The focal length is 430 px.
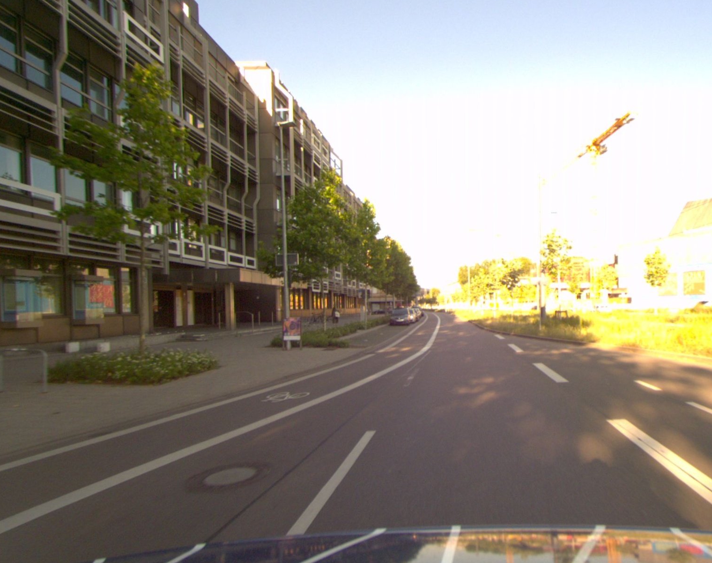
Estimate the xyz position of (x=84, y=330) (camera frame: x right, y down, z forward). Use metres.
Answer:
(-10.00, 1.99, 19.46)

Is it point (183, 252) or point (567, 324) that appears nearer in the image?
point (567, 324)

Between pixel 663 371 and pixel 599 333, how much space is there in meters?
9.72

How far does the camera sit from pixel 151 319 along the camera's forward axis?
75.1 ft

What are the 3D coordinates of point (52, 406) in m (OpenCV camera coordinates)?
(-5.32, 2.35, 9.25)

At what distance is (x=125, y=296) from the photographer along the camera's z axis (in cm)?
2204

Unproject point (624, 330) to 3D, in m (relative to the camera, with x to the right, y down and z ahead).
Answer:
(11.13, 1.95, 15.49)

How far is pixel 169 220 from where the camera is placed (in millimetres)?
12510

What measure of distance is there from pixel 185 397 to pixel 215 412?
5.25ft

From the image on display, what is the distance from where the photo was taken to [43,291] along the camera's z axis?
62.3 feet

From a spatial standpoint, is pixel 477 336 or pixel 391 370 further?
pixel 477 336

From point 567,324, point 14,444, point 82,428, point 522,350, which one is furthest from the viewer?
point 567,324

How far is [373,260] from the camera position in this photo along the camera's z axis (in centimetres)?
3387

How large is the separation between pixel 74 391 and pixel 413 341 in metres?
14.6

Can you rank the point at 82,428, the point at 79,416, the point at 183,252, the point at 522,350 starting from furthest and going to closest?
the point at 183,252 > the point at 522,350 > the point at 79,416 > the point at 82,428

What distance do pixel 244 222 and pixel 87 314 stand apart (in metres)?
16.6

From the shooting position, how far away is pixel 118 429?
7572 mm

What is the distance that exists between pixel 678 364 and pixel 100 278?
78.3 feet

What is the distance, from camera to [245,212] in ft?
123

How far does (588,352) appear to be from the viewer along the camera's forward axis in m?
12.7

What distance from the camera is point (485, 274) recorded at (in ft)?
176

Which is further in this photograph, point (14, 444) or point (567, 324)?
point (567, 324)

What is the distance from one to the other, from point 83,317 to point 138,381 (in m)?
10.2
